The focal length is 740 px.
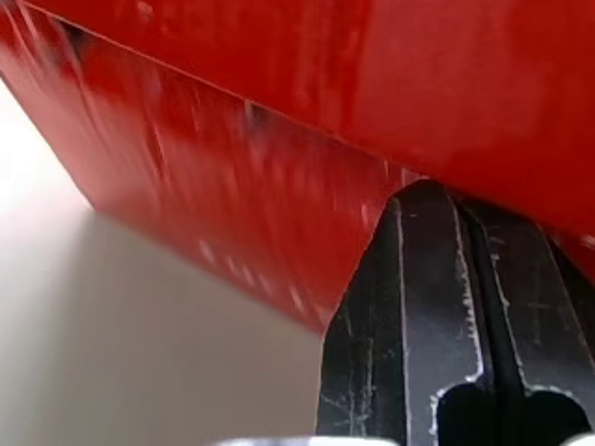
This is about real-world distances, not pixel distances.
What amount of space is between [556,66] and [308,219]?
0.191 ft

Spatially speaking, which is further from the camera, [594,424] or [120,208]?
[120,208]

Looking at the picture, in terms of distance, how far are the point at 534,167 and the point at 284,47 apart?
0.03m

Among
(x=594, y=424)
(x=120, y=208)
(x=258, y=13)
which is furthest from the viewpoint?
(x=120, y=208)

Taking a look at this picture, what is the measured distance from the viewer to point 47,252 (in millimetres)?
184

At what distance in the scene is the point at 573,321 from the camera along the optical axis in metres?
0.07

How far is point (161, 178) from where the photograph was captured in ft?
0.47

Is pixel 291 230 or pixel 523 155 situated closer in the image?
pixel 523 155

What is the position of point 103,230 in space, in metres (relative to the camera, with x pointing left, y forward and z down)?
(0.046, 0.186, 0.002)

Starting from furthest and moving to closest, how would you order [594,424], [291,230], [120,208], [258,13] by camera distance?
1. [120,208]
2. [291,230]
3. [258,13]
4. [594,424]

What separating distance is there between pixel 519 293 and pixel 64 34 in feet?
0.28

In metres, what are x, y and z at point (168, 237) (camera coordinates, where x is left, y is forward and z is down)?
(0.029, 0.175, 0.003)

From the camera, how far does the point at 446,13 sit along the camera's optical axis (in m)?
0.07

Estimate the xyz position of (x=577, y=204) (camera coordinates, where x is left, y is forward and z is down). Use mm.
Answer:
(-29, 73, -2)

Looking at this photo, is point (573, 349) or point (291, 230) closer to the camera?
point (573, 349)

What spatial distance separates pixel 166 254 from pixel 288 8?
109 millimetres

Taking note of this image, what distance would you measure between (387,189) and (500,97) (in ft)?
0.09

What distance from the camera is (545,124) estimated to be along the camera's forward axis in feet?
0.23

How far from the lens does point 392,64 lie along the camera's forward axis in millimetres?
76

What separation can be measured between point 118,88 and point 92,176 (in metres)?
0.05

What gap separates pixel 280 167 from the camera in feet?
0.37

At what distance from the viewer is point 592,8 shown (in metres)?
0.06

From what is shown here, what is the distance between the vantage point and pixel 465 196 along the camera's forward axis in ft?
0.28
